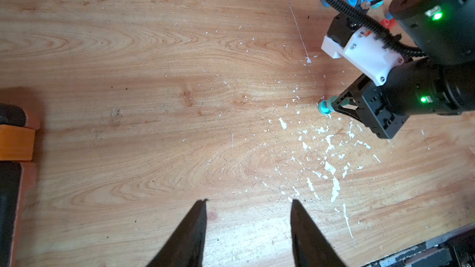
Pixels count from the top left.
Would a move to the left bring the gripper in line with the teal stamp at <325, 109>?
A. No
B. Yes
A. No
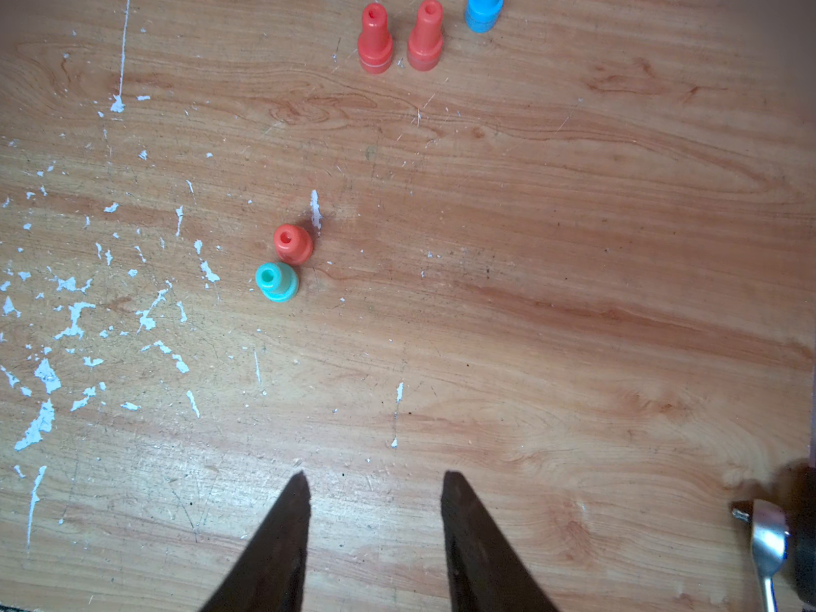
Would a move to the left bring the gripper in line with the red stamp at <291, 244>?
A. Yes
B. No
A. Yes
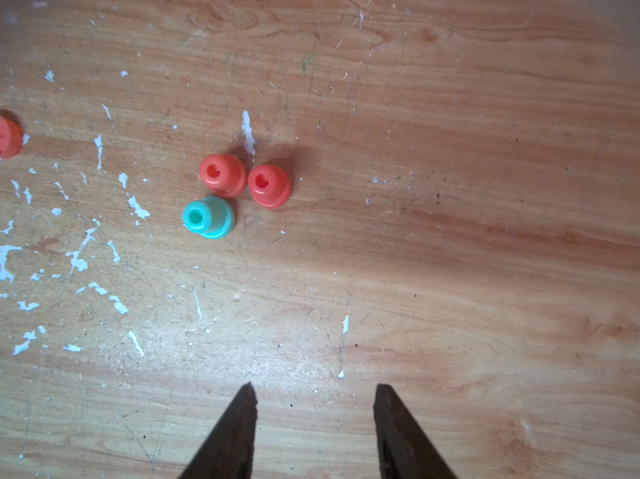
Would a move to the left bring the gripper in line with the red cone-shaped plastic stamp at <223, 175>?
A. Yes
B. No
A. Yes
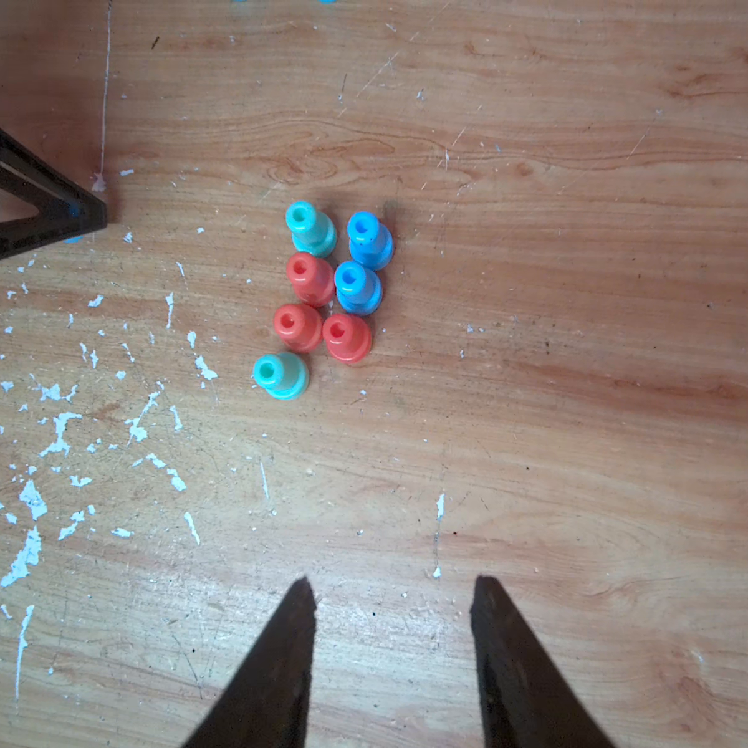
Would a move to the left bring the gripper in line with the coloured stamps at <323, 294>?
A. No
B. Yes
B. Yes
